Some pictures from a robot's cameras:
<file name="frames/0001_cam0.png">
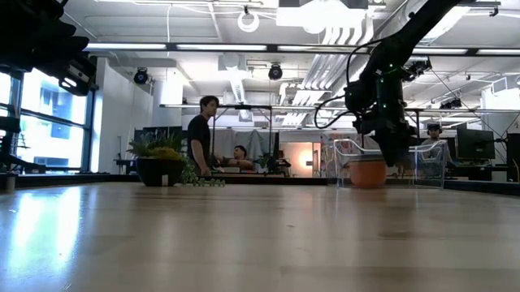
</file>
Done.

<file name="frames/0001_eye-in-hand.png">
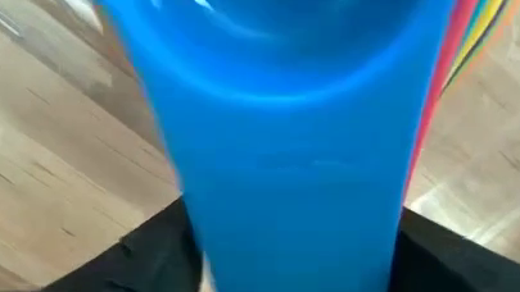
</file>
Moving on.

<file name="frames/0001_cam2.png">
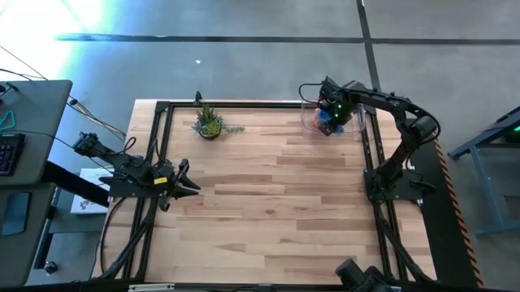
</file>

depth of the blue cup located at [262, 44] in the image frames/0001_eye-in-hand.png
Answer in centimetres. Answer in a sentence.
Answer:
The blue cup located at [262, 44] in the image frames/0001_eye-in-hand.png sits 7.5 centimetres from the camera.
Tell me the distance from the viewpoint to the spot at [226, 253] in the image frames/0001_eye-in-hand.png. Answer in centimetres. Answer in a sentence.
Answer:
The spot at [226, 253] in the image frames/0001_eye-in-hand.png has a depth from the camera of 8.3 centimetres.
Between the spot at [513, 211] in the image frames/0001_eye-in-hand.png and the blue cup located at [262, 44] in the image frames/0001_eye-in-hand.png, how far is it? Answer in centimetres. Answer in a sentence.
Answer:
distance from the blue cup located at [262, 44] in the image frames/0001_eye-in-hand.png to the spot at [513, 211] in the image frames/0001_eye-in-hand.png is roughly 15.3 centimetres
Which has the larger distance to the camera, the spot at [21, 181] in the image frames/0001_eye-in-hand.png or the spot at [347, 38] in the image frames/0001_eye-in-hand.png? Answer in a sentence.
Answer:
Of the spot at [21, 181] in the image frames/0001_eye-in-hand.png and the spot at [347, 38] in the image frames/0001_eye-in-hand.png, the more remote from the camera is the spot at [21, 181] in the image frames/0001_eye-in-hand.png.
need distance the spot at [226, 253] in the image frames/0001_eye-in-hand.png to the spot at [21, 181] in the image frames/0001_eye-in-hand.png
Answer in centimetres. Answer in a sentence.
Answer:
distance from the spot at [226, 253] in the image frames/0001_eye-in-hand.png to the spot at [21, 181] in the image frames/0001_eye-in-hand.png is roughly 11.6 centimetres
